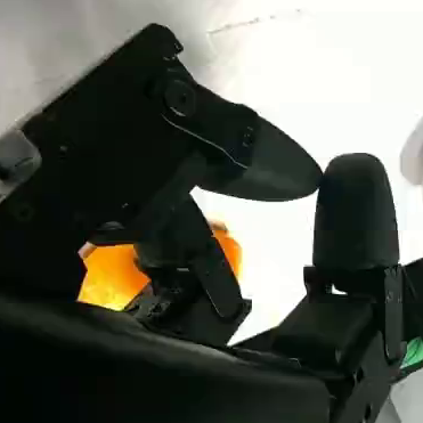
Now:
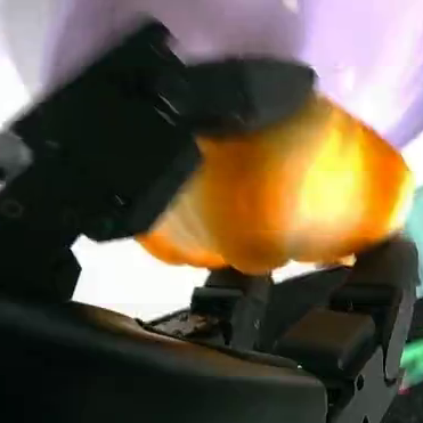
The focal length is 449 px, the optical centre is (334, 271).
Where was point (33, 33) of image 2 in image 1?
out of view
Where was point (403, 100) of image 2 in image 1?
out of view
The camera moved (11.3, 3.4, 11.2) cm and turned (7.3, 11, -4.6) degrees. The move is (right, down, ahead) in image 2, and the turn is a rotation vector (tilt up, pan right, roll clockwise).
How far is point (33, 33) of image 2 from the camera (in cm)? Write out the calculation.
Match in image 1: out of view, so can't triangulate
Depth ≈ 15.6 cm
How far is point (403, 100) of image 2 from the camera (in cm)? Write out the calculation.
Match in image 1: out of view, so can't triangulate
Depth ≈ 25.5 cm
